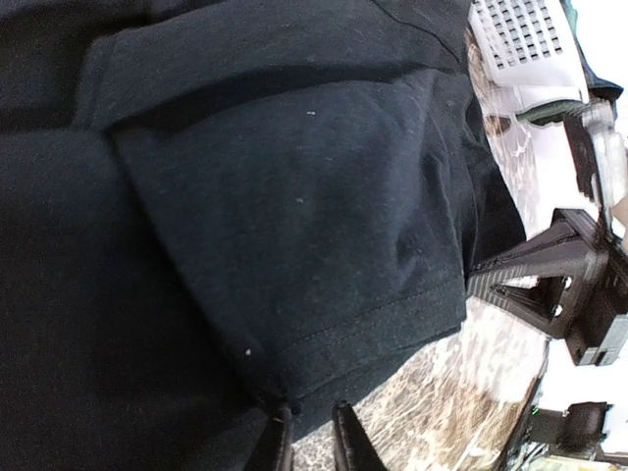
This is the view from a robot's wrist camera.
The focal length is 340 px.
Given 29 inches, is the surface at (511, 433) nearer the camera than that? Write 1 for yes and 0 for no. 1
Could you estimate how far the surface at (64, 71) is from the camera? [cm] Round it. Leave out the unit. 7
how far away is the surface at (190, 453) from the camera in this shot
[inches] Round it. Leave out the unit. 3
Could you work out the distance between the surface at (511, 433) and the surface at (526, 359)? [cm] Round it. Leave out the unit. 11
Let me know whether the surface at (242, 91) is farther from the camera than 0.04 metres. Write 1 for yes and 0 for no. 1
